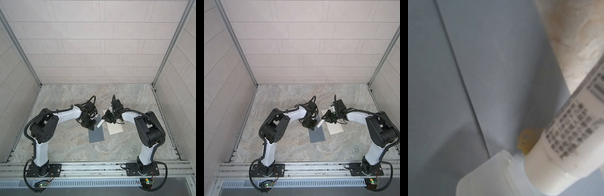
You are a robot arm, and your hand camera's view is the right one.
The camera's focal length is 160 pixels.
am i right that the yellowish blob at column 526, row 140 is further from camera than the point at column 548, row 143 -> Yes.
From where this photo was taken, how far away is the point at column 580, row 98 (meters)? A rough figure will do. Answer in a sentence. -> The range from the camera to the point at column 580, row 98 is 0.05 meters.
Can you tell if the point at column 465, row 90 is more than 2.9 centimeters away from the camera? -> Yes.
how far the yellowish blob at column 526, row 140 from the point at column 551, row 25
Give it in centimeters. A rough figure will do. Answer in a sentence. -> A straight line from the yellowish blob at column 526, row 140 to the point at column 551, row 25 would be 5 centimeters long.
